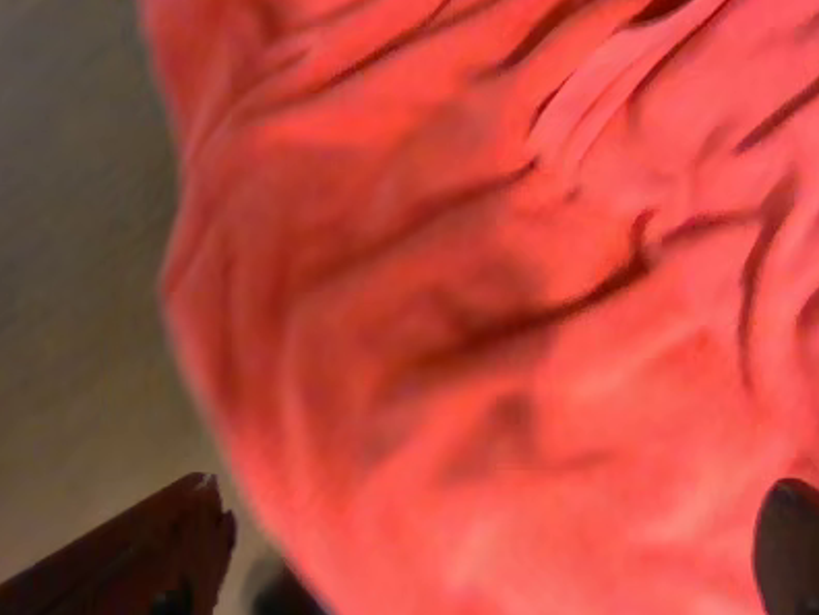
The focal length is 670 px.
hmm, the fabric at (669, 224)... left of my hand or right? right
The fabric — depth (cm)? 16.7 cm
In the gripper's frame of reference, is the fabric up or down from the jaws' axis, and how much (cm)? 1.1 cm up
